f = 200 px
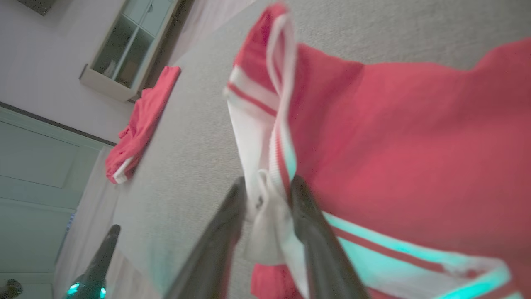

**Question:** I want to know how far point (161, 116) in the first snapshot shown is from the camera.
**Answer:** 45.3cm.

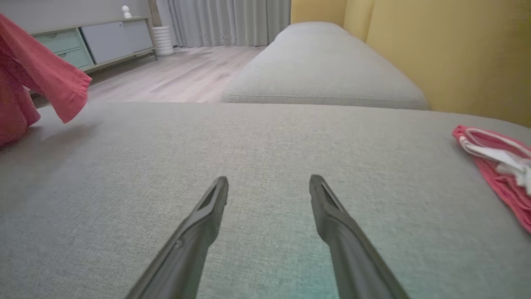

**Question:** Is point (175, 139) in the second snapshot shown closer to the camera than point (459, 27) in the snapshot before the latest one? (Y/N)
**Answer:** N.

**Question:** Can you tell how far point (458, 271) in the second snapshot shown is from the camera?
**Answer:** 12.6cm.

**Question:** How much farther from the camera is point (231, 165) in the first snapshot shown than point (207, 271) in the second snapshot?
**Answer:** 8.6cm.

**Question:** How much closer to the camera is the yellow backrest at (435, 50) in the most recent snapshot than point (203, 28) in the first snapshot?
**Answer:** 116.2cm.

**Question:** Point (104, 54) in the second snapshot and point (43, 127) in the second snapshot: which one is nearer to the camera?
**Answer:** Point (43, 127) in the second snapshot.

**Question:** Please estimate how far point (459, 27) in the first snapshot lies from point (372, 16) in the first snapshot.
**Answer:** 6.3cm.

